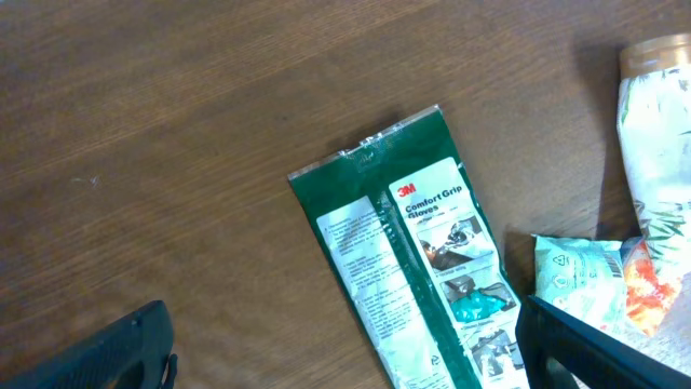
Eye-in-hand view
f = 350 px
Input: Hey, is the hand aimed at the green packet seen at (384, 195) to within about 2.9 centimetres? Return a boolean.
Output: false
Input: What's the along-axis gap between the gripper tips and the green packet seen at (384, 195)? Roughly is fine. Don't use digits.
Output: twenty centimetres
